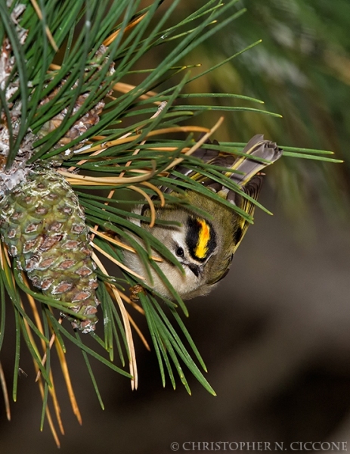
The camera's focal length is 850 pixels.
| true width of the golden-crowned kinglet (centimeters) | 4 |
